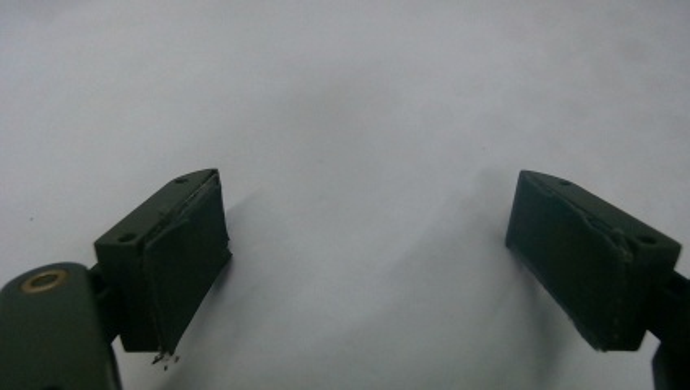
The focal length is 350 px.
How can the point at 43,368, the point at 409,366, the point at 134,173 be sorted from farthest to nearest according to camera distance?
the point at 134,173 → the point at 409,366 → the point at 43,368

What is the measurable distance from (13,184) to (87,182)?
2.2 centimetres

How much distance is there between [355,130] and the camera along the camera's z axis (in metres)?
0.119

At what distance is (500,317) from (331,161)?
0.067m

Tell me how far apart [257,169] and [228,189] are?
0.011 metres

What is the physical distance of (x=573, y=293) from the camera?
6.6 cm

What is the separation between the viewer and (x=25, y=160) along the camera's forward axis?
0.365 feet

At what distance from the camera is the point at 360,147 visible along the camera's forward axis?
0.117 metres

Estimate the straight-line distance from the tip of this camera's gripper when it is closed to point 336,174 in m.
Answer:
0.015

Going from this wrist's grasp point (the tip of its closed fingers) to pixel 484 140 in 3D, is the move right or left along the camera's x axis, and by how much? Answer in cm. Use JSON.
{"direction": "right", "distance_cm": 3.7}

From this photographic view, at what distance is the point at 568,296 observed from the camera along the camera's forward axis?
67mm

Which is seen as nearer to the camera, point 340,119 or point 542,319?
point 542,319

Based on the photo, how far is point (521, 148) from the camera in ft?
0.385

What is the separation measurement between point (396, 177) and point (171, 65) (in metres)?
0.092

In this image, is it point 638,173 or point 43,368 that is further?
point 638,173

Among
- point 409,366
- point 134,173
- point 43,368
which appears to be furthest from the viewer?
point 134,173

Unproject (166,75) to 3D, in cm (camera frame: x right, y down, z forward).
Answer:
(-6.4, -4.3, 12.7)

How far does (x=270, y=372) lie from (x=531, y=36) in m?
0.151

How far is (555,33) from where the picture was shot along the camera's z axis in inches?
5.54

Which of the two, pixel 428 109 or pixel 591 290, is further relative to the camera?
pixel 428 109

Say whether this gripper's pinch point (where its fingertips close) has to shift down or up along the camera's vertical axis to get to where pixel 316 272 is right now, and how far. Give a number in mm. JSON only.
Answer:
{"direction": "down", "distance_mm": 20}

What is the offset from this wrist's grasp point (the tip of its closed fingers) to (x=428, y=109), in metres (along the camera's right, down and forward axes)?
(0.019, -0.032, 0.012)

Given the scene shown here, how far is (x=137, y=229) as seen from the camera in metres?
0.064

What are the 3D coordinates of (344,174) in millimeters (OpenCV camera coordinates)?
(0, -7, 112)

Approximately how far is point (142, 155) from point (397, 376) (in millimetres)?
101

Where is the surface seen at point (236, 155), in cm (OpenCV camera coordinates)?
(-3.5, -1.3, 11.4)

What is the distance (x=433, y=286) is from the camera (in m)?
0.098
